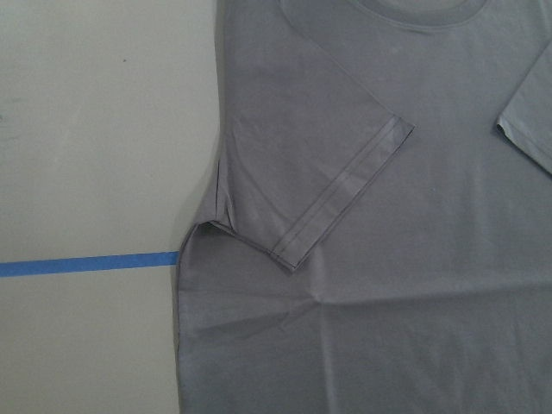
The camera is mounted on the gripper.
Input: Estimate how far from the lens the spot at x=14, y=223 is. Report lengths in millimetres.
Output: Depth: 289 millimetres.
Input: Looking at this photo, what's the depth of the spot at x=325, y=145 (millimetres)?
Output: Approximately 344 millimetres.
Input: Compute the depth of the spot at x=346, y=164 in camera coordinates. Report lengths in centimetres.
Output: 34.3 centimetres or so.
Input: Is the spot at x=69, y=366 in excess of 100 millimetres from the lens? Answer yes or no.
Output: yes
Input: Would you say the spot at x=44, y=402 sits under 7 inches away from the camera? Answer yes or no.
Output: no
